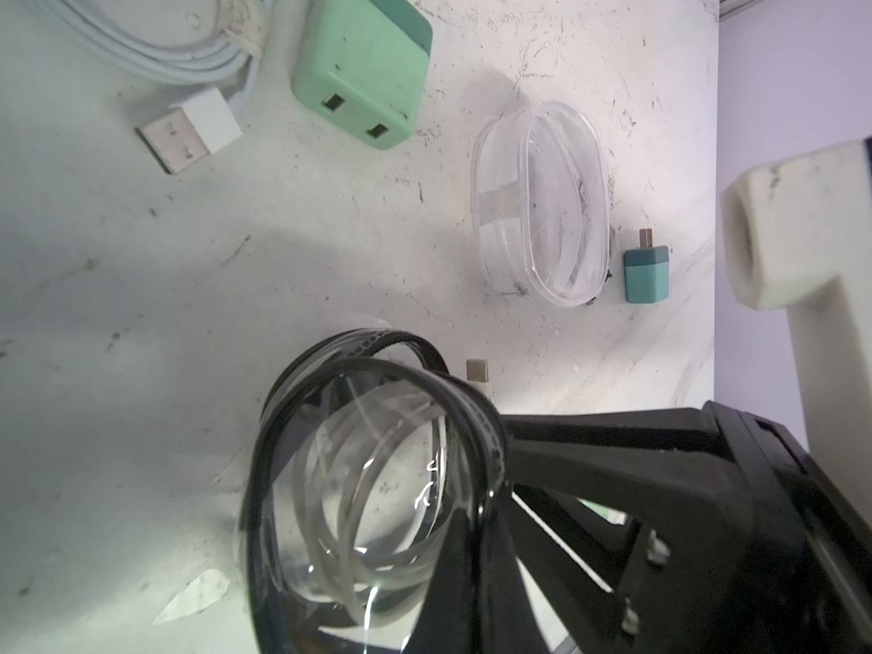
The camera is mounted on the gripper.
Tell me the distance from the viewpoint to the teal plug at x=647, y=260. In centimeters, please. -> The camera is 32.0 centimeters from the teal plug at x=647, y=260.
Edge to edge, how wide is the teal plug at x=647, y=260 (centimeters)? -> That'd be about 3.9 centimeters.
